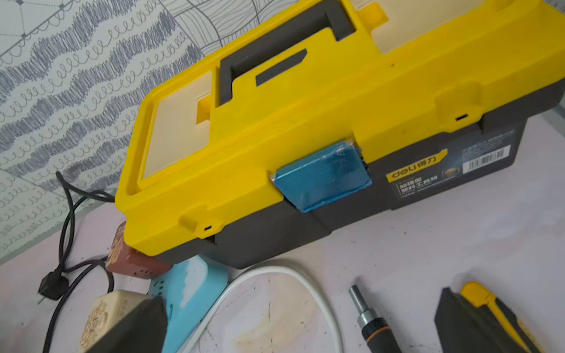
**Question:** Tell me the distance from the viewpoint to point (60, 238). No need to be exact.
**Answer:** 59 cm.

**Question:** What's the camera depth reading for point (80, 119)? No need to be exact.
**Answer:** 50 cm.

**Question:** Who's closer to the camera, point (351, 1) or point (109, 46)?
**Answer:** Point (351, 1).

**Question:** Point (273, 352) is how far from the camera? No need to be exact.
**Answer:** 32 cm.

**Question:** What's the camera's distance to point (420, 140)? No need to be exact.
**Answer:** 20 cm.

